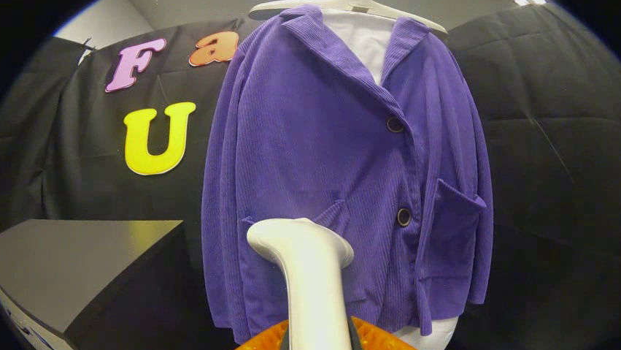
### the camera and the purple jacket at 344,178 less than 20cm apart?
no

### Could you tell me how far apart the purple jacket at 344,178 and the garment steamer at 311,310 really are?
18.8cm

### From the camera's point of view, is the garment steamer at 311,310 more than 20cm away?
no

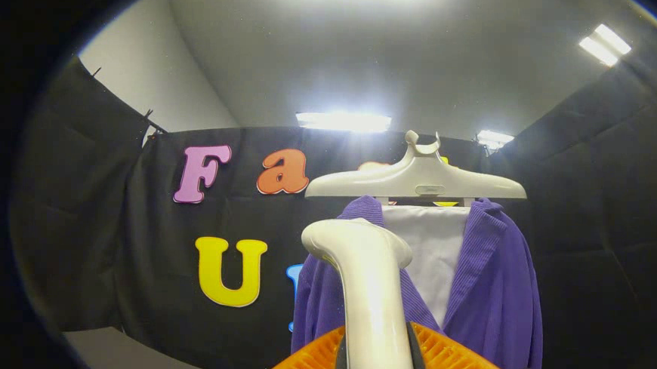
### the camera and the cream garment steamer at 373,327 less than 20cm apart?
yes

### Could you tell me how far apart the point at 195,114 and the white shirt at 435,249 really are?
235.1cm

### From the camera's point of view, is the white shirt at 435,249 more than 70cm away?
no

